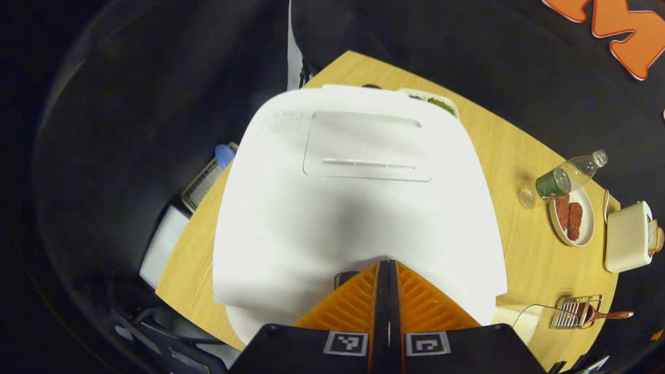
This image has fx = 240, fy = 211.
Query: how much further is the spot at 526,42 than the spot at 412,225 from the cam
(in mm) Number only.
Result: 139
Query: how much further is the spot at 534,328 than the white rice cooker at 356,200 from the cam
(in mm) Number only.
Result: 67
Query: how much further is the spot at 344,311 than the spot at 345,342 from the cam
(in mm) Number only.
Result: 31
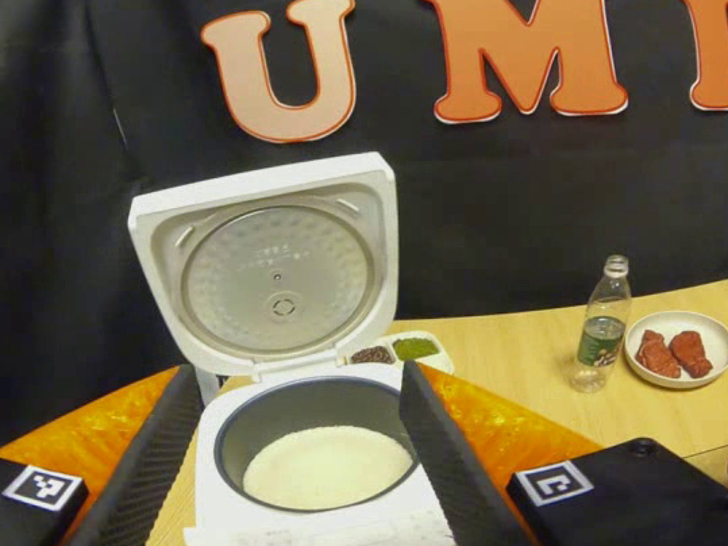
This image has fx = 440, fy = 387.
Query: how much further is the spot at 107,276 than the spot at 534,143 from the cam
(in mm) Number only.
Result: 141
Query: how much further is the rice cooker at 319,464 than the spot at 166,385 from the cam
(in mm) Number only.
Result: 328
